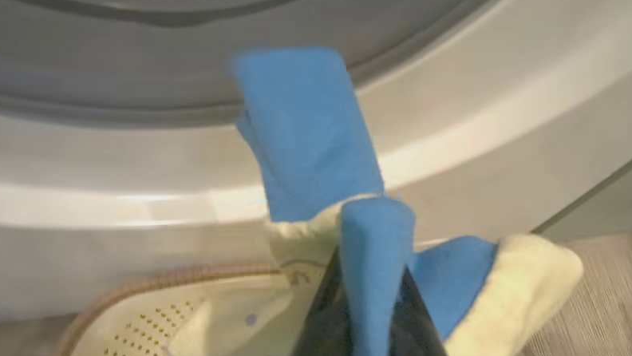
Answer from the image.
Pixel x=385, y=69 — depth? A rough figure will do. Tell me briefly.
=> The depth is 18 cm.
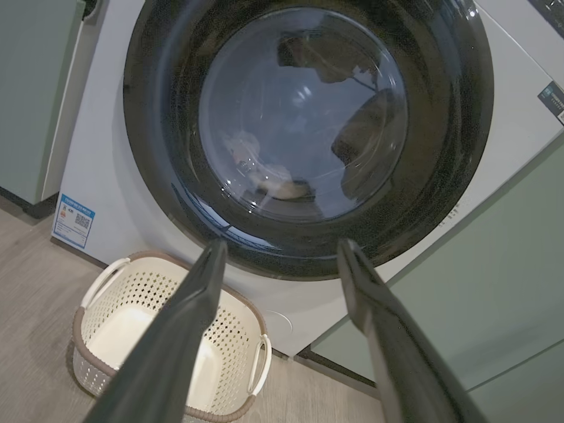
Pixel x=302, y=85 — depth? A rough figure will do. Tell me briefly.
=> The depth is 38 cm.
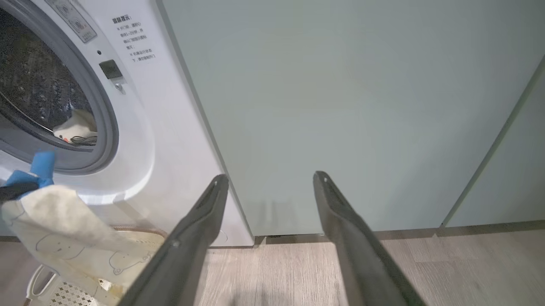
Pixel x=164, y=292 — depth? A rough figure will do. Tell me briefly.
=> The depth is 5 cm.
